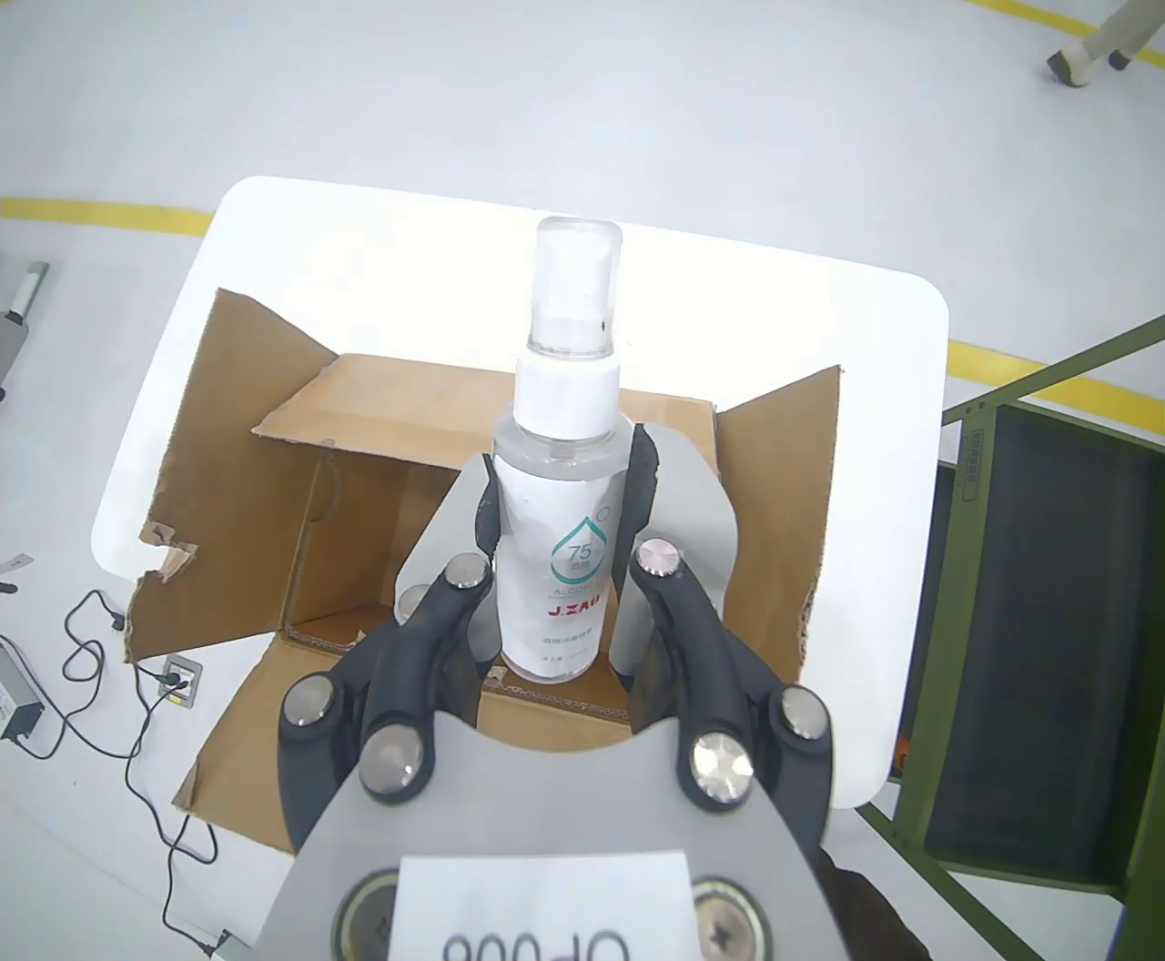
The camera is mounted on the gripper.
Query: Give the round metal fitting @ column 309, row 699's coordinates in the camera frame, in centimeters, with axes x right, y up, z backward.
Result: -4.1, -3.7, -7.0
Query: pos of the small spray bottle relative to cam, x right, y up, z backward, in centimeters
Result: 0.0, 0.8, -10.8
